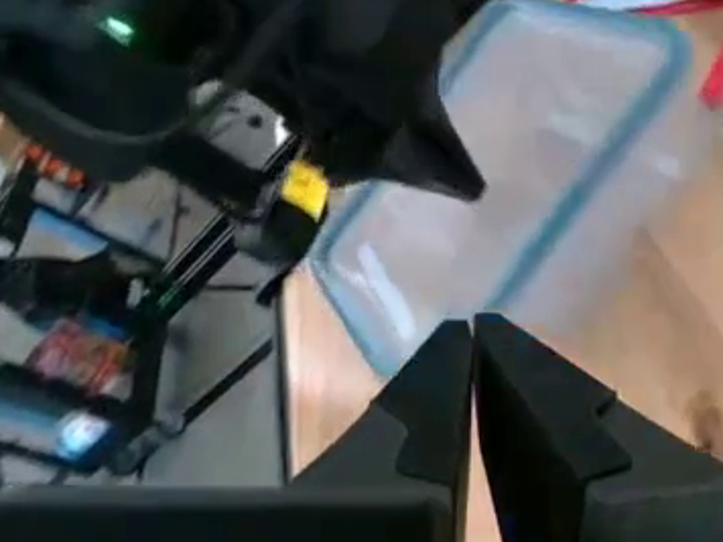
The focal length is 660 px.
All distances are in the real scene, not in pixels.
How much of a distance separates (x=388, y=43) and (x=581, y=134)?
200 millimetres

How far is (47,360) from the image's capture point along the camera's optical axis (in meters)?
2.271

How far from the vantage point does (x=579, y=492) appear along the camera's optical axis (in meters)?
0.057

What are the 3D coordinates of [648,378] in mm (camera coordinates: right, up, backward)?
(139, -52, -311)

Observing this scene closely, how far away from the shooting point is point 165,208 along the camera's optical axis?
12.090ft

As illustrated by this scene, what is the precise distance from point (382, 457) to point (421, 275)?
419 millimetres

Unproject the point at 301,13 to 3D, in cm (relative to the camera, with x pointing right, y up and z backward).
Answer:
(-2.4, 10.4, -26.3)

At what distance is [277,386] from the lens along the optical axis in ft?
1.861

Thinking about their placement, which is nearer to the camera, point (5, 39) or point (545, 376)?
point (545, 376)

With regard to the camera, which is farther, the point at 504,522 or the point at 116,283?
the point at 116,283

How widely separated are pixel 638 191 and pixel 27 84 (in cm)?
30.5

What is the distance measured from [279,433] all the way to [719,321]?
1.140 feet

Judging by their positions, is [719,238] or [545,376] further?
[719,238]

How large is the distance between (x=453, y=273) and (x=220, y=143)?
337 mm

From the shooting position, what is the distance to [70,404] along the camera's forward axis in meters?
2.256

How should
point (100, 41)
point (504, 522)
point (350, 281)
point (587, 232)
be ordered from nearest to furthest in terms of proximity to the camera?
point (504, 522) < point (100, 41) < point (587, 232) < point (350, 281)

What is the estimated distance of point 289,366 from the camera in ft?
1.859

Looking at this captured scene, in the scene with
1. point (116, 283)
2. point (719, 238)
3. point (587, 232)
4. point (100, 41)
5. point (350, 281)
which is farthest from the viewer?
point (116, 283)

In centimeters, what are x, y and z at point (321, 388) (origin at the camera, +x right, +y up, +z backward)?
(-2.9, -9.0, -51.8)

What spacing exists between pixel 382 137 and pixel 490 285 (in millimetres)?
157

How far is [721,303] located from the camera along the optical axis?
0.297m

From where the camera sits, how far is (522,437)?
7.5 cm

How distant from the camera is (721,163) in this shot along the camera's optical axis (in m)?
0.329
